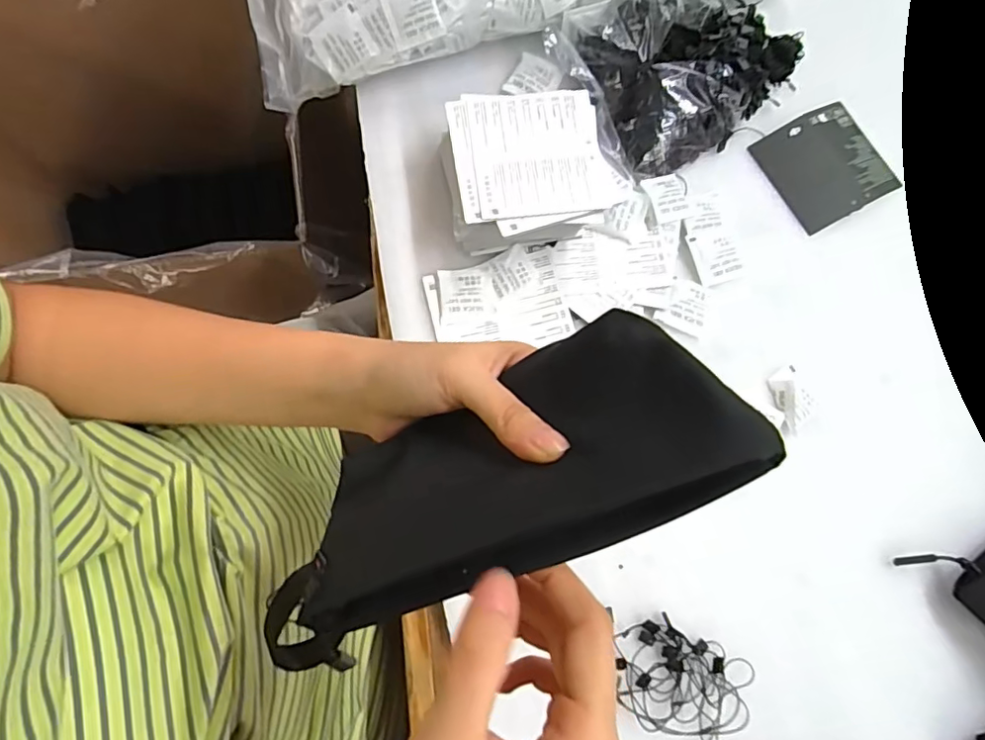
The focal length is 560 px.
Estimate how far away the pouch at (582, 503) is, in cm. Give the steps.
Opposite edges: (271, 659), (762, 413)
Actual span ≈ 22.9 cm
Span in pixels = √((762 − 271)² + (659 − 413)²) = 549 px
Depth = focal length × actual span ÷ span in pixels = 560 × 22.9 ÷ 549 = 23.4 cm
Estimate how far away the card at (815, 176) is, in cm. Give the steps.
Opposite edges: (792, 120), (856, 211)
Actual span ≈ 9.1 cm
Span in pixels = √((856 − 792)² + (211 − 120)²) = 111 px
Depth = focal length × actual span ÷ span in pixels = 560 × 9.1 ÷ 111 = 45.9 cm
